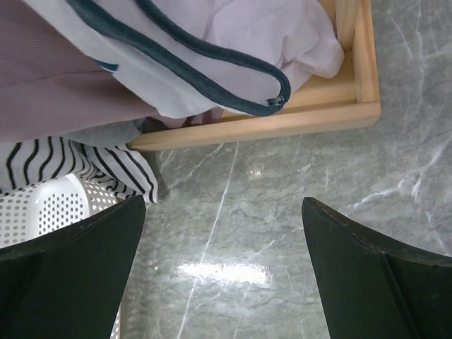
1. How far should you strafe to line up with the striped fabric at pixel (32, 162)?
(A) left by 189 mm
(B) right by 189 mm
(A)
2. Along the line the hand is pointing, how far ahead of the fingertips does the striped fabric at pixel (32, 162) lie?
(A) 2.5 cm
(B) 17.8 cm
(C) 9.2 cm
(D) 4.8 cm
(C)
